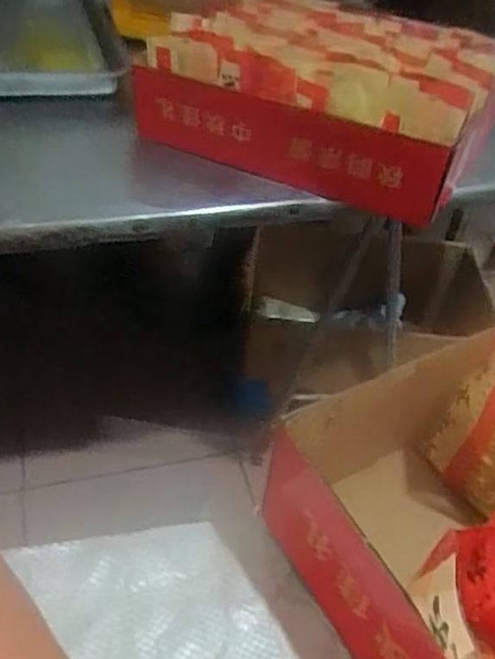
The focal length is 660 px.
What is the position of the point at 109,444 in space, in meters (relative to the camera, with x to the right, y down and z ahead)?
(-0.275, 0.226, 1.301)

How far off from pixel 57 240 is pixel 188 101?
244 millimetres

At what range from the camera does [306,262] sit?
53.35 inches

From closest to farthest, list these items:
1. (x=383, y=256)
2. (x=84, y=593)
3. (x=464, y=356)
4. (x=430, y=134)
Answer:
(x=84, y=593), (x=464, y=356), (x=430, y=134), (x=383, y=256)

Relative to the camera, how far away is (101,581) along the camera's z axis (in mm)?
416

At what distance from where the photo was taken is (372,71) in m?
0.748

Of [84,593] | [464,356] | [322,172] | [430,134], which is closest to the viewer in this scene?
[84,593]

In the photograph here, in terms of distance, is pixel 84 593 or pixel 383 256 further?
pixel 383 256

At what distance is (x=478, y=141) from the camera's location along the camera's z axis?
2.728 ft

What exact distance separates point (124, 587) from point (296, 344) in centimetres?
84.6

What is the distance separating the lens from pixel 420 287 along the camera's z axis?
1.346 metres

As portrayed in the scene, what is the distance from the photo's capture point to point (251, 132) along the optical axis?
0.789m

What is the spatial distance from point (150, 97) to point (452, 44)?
40.5 centimetres

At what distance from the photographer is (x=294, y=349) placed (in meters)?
1.237

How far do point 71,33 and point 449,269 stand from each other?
86.6 centimetres

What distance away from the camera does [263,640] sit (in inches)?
15.66

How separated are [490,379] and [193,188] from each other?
0.454 metres

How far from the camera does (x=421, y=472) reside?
49.1 cm

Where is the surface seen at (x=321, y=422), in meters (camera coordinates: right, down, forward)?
(0.045, 0.057, 0.412)

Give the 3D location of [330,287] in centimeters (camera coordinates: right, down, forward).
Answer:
(17.5, -9.1, 140.0)

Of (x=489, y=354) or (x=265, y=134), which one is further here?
(x=265, y=134)

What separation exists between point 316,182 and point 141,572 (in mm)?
519
